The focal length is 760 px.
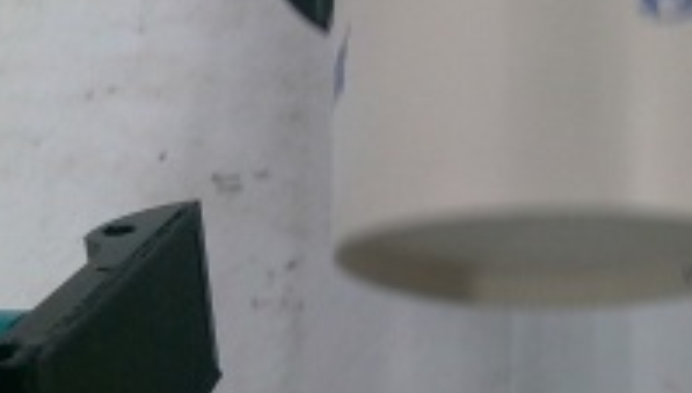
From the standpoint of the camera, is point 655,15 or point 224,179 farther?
point 224,179

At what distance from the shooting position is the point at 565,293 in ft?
0.317

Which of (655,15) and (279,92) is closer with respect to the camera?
(655,15)

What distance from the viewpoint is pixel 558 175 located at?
0.070m

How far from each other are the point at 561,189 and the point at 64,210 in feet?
0.597

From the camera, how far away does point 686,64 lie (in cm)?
7.1

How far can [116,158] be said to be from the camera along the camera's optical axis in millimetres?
226

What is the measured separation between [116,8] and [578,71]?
0.654 ft

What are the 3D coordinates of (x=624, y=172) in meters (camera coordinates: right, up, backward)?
(0.026, 0.002, -0.069)

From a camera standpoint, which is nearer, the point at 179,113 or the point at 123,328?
the point at 123,328

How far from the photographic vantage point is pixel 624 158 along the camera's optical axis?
0.227 feet

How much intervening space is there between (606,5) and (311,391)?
5.69 inches

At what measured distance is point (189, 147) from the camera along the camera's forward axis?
0.223 meters

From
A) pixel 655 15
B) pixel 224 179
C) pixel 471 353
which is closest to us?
pixel 655 15

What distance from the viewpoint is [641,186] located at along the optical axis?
0.069 meters

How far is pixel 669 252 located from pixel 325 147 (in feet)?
0.474

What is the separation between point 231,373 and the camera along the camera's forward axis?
20.0 centimetres

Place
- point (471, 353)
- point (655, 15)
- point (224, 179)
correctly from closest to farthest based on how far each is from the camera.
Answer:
point (655, 15) < point (471, 353) < point (224, 179)

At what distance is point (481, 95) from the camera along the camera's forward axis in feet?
0.244

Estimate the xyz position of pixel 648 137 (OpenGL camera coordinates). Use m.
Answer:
(0.029, 0.006, -0.069)

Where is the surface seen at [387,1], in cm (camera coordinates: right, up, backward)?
(0.5, 2.2, -8.6)

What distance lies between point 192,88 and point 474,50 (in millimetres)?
164
